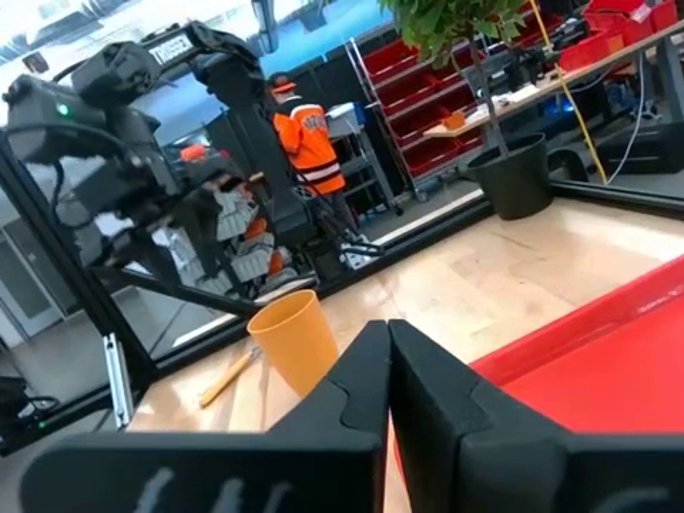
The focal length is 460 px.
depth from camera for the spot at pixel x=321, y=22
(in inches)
The camera sees the spot at pixel x=321, y=22 at a depth of 162.4 inches.
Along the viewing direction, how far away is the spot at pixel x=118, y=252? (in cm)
Relative to the camera, the spot at pixel x=118, y=252 sits at a depth of 45.1 centimeters.
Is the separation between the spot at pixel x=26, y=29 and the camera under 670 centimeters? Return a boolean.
True
